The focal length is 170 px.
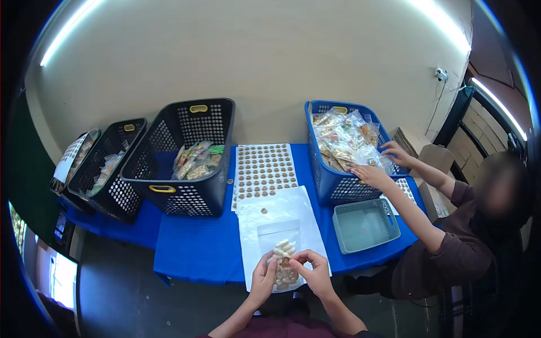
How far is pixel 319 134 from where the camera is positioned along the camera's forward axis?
0.84 metres

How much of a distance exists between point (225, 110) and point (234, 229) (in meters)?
0.62

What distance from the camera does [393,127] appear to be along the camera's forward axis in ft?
5.95

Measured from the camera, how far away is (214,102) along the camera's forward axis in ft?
2.71

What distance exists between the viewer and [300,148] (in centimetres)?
107.4

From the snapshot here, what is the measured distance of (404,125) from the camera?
1658 millimetres

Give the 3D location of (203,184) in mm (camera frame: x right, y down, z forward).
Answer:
(-222, 41, 516)

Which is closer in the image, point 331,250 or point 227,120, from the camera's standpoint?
point 331,250

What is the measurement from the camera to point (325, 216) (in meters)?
0.79

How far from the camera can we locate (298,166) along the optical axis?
99.8 centimetres

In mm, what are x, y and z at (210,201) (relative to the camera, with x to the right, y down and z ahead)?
(-242, 115, 623)

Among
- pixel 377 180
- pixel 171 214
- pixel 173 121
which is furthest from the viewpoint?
pixel 173 121

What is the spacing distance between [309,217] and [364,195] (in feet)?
0.91

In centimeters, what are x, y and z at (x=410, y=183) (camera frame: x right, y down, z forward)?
(102.4, 8.6, 98.6)

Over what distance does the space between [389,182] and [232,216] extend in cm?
66.6

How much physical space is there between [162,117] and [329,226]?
40.49 inches

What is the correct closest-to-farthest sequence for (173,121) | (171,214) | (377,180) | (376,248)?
(377,180) → (376,248) → (171,214) → (173,121)

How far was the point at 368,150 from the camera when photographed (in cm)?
81.6

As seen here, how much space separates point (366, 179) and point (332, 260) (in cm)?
37.1

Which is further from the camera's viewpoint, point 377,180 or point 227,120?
point 227,120

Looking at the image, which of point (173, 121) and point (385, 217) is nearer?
point (385, 217)

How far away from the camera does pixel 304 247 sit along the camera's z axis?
70.2cm

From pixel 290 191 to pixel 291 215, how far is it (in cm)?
13.4
